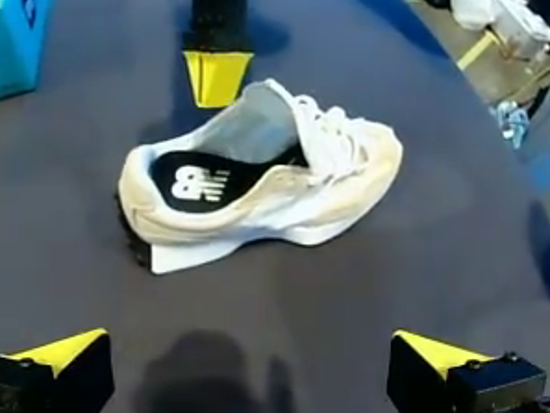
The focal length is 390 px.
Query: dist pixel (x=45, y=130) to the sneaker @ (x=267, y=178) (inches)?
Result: 11.9in
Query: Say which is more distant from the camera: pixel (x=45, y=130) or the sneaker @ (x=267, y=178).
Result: pixel (x=45, y=130)
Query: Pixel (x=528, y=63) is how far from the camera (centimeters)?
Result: 197.2cm
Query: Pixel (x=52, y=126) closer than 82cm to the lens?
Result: yes
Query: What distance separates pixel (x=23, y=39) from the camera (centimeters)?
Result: 39.0cm
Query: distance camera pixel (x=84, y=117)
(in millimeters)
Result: 424mm
